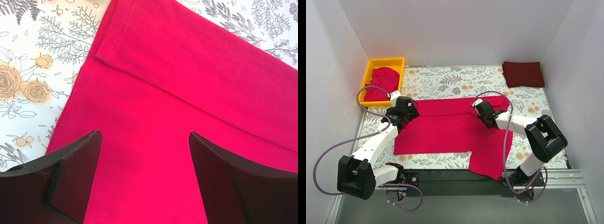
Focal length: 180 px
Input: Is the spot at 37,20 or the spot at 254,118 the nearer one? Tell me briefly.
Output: The spot at 37,20, I think.
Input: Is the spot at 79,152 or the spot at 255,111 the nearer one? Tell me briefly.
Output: The spot at 79,152, I think.
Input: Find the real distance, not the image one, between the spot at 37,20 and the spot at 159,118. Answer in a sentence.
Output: That's roughly 19.7 centimetres.
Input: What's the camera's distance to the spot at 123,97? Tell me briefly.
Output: About 24.0 centimetres.
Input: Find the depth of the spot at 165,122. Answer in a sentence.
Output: That's 25.1 centimetres.
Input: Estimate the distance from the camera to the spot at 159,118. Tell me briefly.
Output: Approximately 24.9 centimetres.
